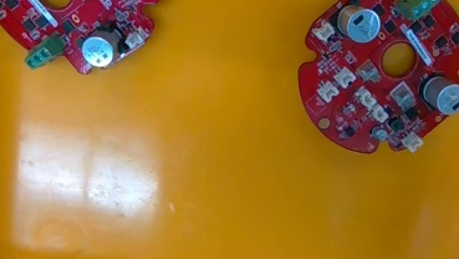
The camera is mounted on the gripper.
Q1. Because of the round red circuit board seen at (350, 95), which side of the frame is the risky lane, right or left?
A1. right

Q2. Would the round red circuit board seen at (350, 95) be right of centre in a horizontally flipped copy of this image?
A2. no

